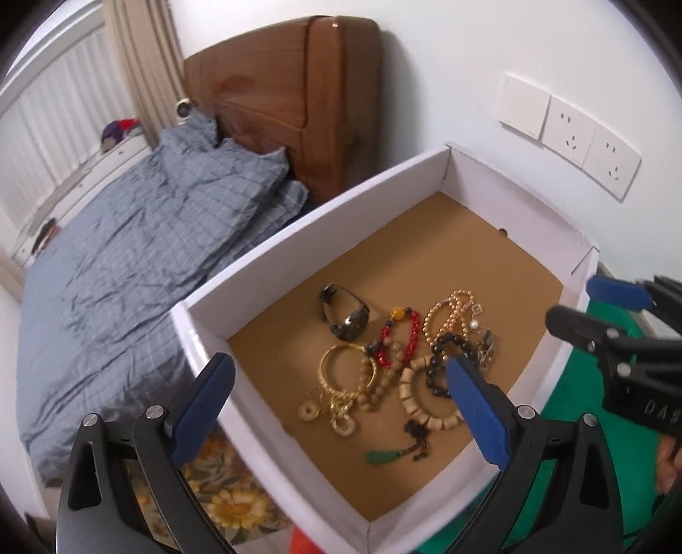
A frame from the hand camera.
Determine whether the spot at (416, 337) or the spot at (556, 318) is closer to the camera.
The spot at (556, 318)
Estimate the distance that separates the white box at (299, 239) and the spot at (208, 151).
Approximately 1210 mm
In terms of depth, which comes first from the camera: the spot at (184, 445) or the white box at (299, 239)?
The spot at (184, 445)
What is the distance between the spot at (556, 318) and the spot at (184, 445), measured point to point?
Approximately 176 mm
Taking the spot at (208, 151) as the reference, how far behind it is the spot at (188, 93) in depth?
Approximately 301 mm
